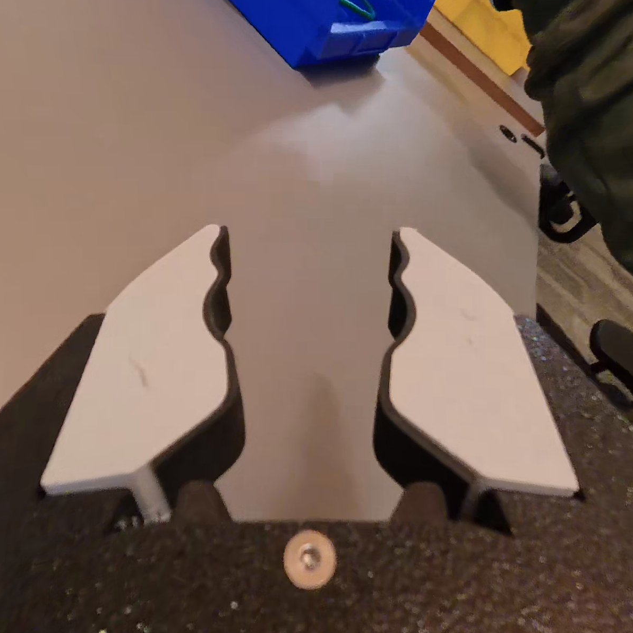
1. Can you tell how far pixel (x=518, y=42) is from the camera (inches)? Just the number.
25.5
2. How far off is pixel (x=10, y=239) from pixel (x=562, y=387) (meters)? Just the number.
0.216
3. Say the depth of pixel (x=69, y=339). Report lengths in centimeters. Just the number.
8.5
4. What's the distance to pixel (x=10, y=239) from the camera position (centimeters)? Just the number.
18.7
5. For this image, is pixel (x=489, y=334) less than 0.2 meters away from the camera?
Yes
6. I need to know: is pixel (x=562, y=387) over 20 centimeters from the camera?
No
